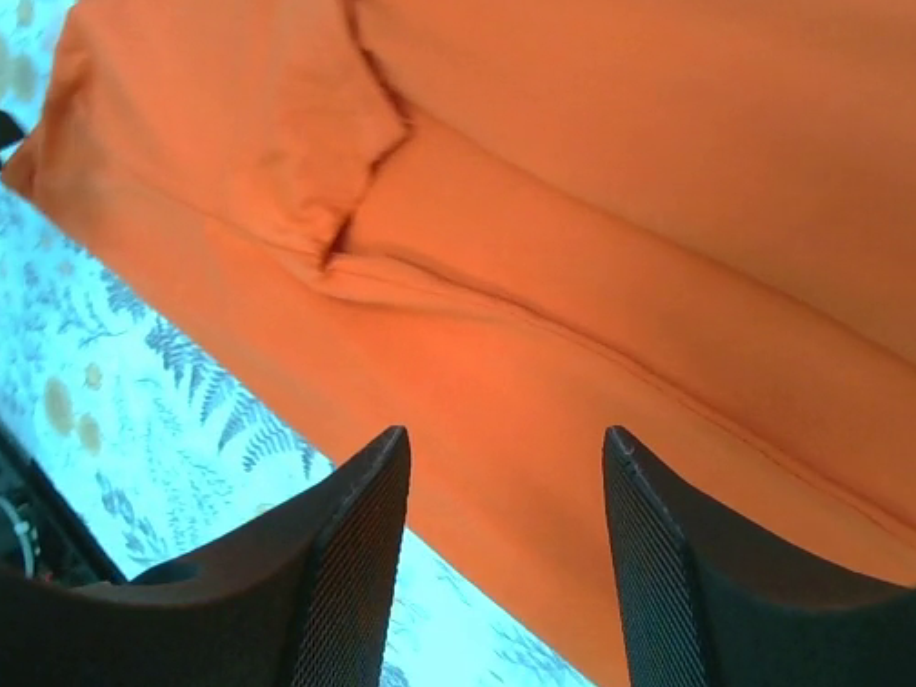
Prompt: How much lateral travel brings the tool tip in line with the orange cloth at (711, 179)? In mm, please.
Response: For the orange cloth: 57 mm to the right.

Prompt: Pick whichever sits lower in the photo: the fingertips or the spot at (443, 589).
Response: The spot at (443, 589) is lower in the photo.

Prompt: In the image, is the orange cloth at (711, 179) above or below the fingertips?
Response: In the image, the orange cloth at (711, 179) is above the fingertips.

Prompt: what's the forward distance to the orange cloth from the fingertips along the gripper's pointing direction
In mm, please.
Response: Close to 85 mm.

